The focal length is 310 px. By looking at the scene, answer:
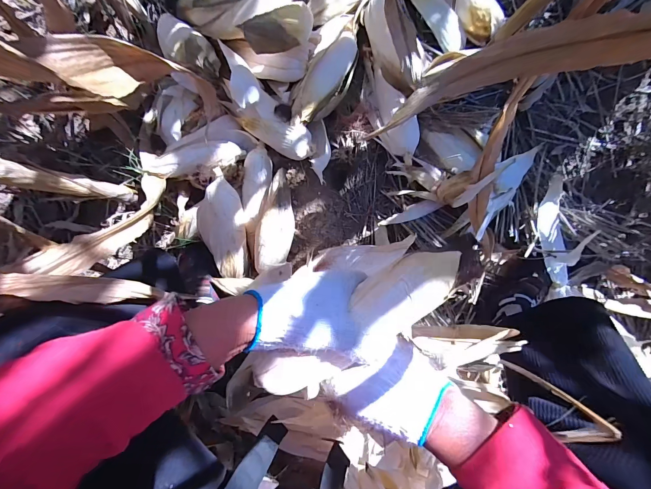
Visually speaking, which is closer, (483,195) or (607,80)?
(483,195)

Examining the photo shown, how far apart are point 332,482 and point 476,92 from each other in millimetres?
749

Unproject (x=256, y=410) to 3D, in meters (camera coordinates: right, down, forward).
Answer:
(-0.125, 0.299, 0.560)

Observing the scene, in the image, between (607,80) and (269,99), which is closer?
(269,99)

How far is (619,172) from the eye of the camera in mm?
686

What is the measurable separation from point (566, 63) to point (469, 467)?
16.63 inches

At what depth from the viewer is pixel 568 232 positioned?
590 mm

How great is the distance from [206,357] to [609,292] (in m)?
0.856

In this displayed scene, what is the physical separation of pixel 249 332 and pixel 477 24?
28.45 inches

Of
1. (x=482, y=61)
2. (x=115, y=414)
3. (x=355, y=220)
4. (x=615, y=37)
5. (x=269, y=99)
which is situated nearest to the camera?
(x=115, y=414)

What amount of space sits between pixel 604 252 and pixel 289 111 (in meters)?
0.617

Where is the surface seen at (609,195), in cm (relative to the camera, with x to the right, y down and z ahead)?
(63.6, -11.0, 69.3)

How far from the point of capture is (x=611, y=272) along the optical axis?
26.50 inches

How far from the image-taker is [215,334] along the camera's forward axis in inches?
9.16

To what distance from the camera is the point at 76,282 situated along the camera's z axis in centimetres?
34.9

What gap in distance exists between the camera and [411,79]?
1.726 feet

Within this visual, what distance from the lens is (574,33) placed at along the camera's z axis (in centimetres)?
32.4

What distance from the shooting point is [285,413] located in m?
0.545

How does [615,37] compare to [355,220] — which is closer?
[615,37]

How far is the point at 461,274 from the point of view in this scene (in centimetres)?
28.4

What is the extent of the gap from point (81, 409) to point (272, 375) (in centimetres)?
14.0

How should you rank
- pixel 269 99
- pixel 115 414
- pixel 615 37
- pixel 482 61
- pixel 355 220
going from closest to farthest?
pixel 115 414 < pixel 615 37 < pixel 482 61 < pixel 269 99 < pixel 355 220

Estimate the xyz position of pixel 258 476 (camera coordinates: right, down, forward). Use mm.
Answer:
(-77, 266, 356)
